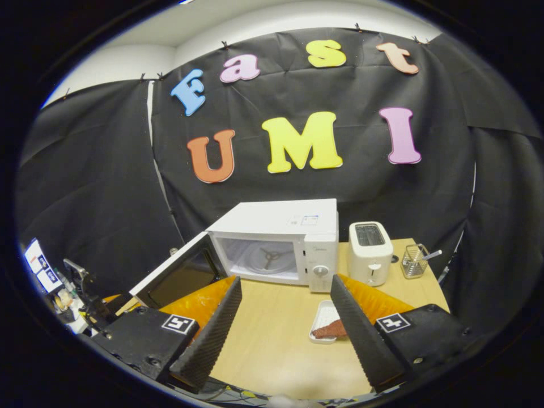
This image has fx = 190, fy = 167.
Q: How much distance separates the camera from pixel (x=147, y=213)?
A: 958 mm
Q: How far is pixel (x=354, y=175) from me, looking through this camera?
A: 776 mm
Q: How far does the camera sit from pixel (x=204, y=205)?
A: 1075 mm
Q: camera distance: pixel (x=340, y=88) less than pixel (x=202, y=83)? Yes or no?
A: Yes
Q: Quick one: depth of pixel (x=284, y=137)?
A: 836 mm
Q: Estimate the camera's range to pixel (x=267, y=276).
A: 586 mm
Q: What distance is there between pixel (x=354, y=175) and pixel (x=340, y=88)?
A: 506 mm
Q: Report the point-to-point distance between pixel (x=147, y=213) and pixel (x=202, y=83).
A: 978 mm
